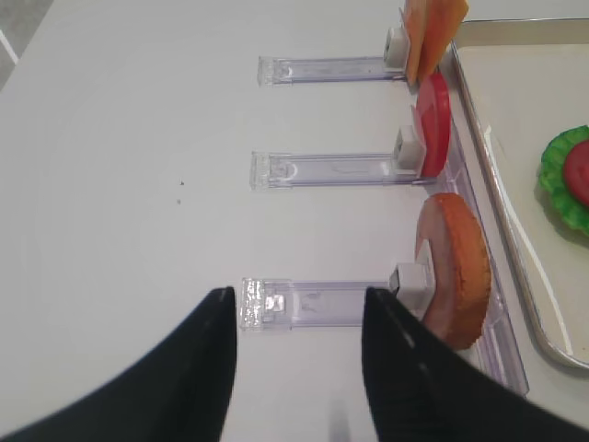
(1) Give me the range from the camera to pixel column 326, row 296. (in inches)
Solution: 14 inches
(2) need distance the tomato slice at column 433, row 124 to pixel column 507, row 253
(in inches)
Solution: 4 inches
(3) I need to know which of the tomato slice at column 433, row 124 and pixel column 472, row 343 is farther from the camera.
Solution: the tomato slice at column 433, row 124
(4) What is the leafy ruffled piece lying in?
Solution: The leafy ruffled piece is lying in a shallow tray at the right.
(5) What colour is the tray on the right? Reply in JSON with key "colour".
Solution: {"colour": "cream"}
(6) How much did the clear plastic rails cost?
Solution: I can't tell what the clear plastic rails cost from the photo.
